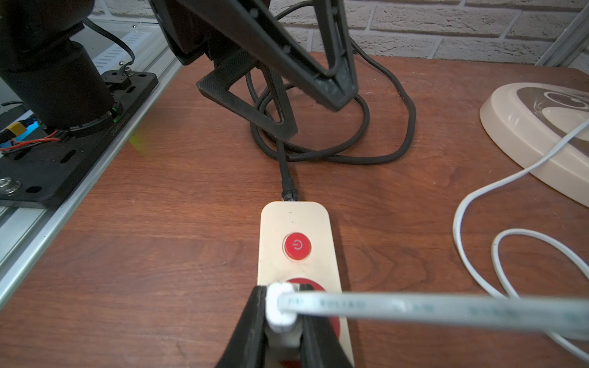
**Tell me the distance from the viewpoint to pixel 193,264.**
16.7 cm.

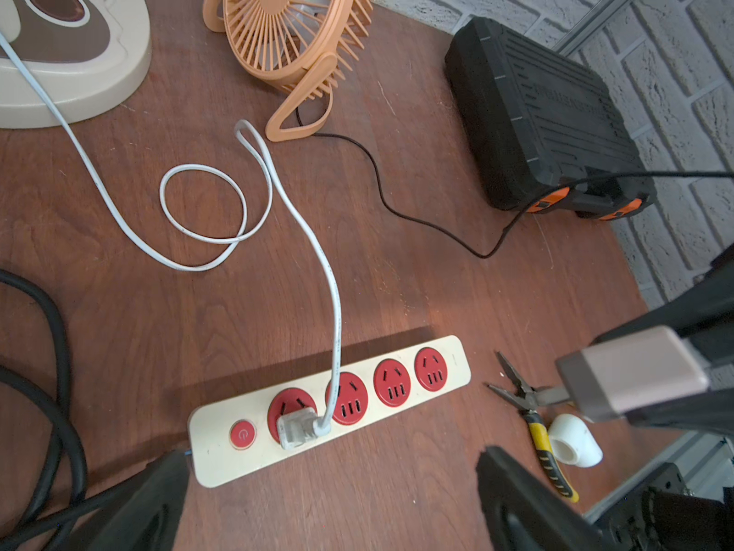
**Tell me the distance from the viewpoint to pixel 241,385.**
22.1 cm.

